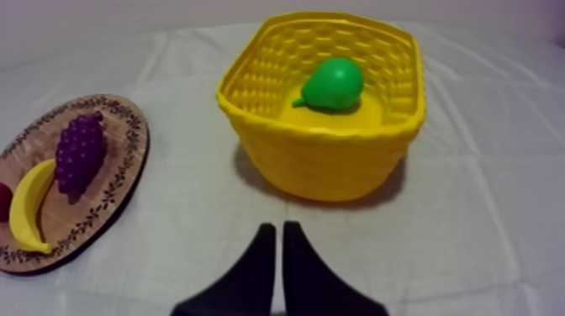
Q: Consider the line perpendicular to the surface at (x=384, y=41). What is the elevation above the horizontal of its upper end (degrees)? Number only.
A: 6
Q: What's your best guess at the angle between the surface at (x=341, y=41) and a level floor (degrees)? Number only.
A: 84
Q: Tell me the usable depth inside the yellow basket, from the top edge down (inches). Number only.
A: 4
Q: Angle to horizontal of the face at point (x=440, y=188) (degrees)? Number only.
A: 0
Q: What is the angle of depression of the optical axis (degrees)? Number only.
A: 48
